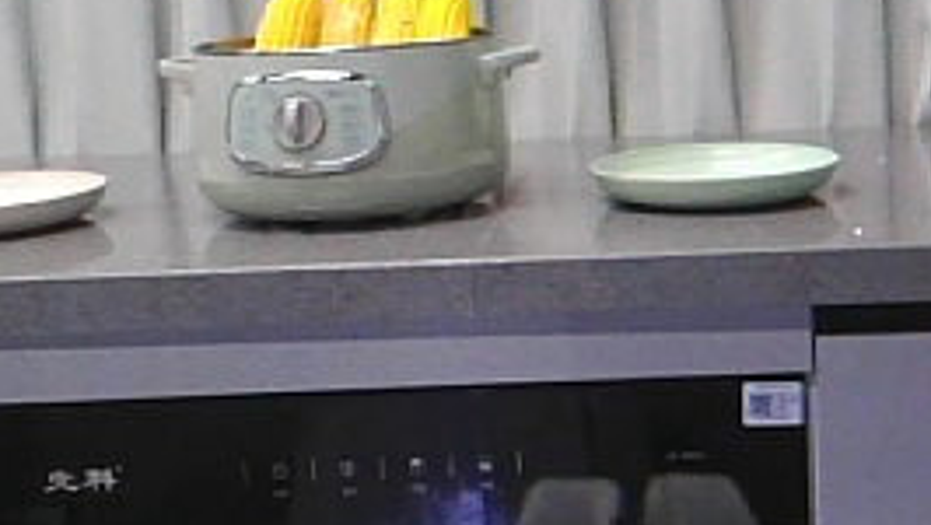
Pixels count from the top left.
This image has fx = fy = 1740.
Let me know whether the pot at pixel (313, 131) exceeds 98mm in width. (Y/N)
Y
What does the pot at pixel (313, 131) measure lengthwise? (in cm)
23.2cm or so.
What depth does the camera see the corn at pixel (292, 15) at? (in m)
Estimated at 1.406m.
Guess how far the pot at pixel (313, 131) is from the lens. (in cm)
Maybe 124.6cm.
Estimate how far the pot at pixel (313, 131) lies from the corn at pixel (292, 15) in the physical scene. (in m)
My estimate is 0.193m.
